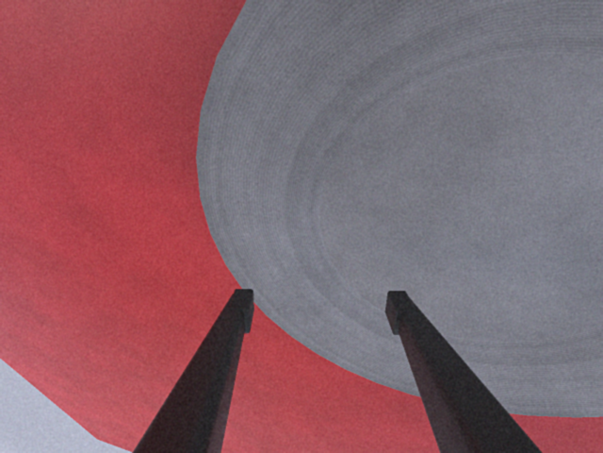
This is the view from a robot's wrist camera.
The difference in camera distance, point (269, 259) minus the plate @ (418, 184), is 45 millimeters.
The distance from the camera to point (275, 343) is 272 millimeters.
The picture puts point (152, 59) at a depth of 143 millimeters.
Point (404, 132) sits 129 millimeters from the camera.
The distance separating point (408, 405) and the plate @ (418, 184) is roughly 212 millimeters.
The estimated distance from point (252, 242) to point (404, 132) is 91 millimeters.
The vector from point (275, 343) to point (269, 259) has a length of 114 millimeters.
